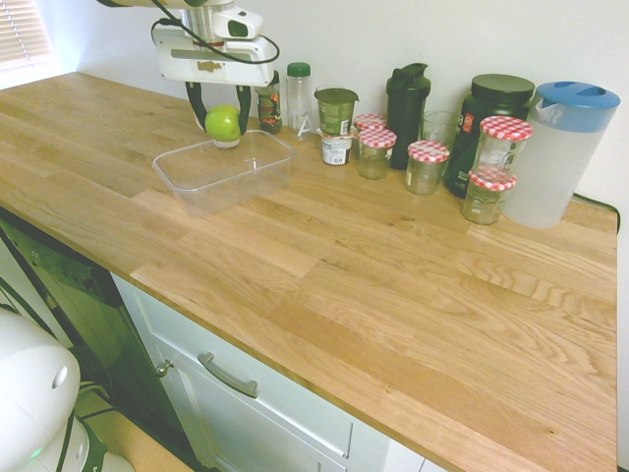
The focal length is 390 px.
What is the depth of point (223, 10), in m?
0.59
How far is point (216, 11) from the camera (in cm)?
58.9
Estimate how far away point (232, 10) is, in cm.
60.9
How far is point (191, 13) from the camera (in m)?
0.59
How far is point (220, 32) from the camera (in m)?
0.60
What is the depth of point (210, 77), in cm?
67.2
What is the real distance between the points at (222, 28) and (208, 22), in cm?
2.1
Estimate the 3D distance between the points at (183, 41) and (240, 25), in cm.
11.2
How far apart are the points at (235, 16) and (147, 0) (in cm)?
13.7
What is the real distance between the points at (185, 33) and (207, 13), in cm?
6.0
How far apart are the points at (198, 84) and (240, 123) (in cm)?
9.9
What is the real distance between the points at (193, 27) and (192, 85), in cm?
11.2
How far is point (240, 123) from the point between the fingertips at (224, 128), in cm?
4.3
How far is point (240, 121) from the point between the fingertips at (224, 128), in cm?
4.5
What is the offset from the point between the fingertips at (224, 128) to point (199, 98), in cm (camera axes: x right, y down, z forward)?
-3.7, -4.2, -4.3
